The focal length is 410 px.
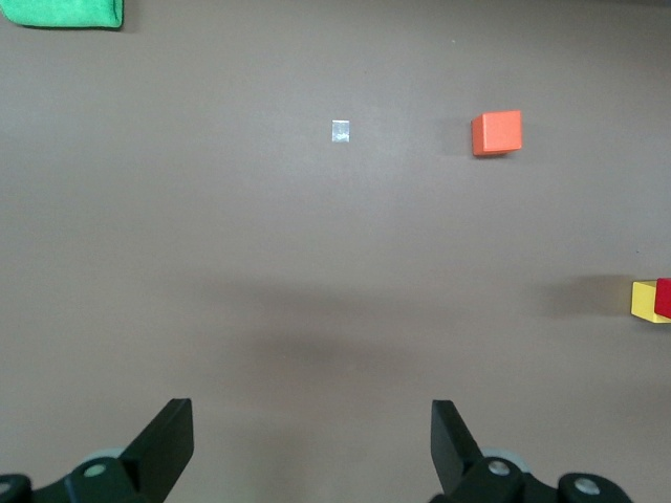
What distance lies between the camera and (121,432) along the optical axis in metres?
0.645

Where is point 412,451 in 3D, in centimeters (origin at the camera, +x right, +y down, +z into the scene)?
(11.6, 30.7, 63.6)

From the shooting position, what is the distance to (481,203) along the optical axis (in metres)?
0.582

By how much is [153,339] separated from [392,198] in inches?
16.56

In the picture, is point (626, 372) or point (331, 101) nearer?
point (331, 101)

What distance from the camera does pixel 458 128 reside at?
56.8 cm

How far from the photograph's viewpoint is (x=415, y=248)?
59.3 centimetres

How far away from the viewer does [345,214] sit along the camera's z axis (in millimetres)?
589

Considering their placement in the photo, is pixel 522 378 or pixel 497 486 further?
pixel 522 378

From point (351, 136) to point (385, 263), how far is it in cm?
18.8

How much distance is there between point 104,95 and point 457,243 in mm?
550

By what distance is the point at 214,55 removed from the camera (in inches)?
22.18

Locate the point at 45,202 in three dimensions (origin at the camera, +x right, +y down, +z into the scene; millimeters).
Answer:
(-436, -79, 598)

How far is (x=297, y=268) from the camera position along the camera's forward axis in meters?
0.601

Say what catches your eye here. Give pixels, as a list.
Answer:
- green cloth (63, 13)

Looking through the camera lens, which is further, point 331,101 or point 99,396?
point 99,396

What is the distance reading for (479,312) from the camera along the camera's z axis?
0.603m

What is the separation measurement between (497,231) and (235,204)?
1.253ft
